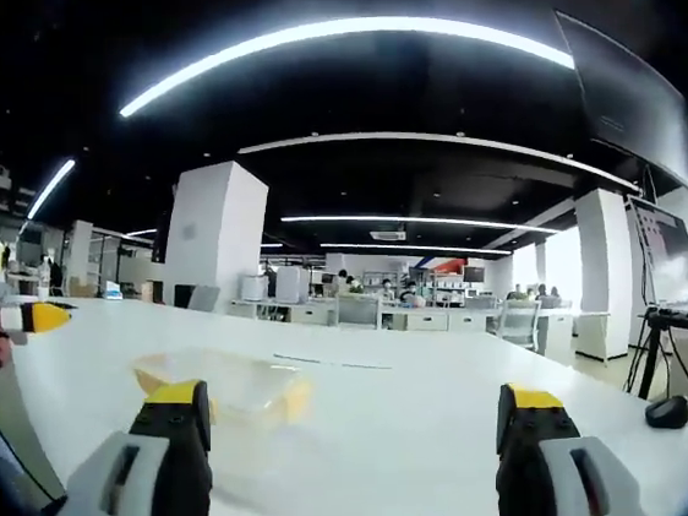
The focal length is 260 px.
Q: Is the point at x=130, y=303 in excess of 0.8 meters from the lens? Answer yes or no.
A: yes
Q: Taking 1 meter as the threshold, is the point at x=216, y=250 beyond it from the camera? Answer yes or no.
A: yes
Q: Camera distance of the point at x=362, y=128? Report lengths in m.
A: ~2.80 meters
Q: From this vantage point, how far off is the point at x=415, y=315? Report lengths in m.
A: ~2.42 meters
Q: Can you tell if the point at x=190, y=177 is closer to the camera than the point at x=336, y=246? Answer yes or no.
A: yes
Q: I'd like the distance from the camera to the point at x=366, y=447. Report lengths in m.
A: ~0.23 meters
Q: Not the pixel distance, the real one: how far is the point at x=366, y=447 from the point at x=130, y=303? Report lengths in m.
A: ~1.80 meters
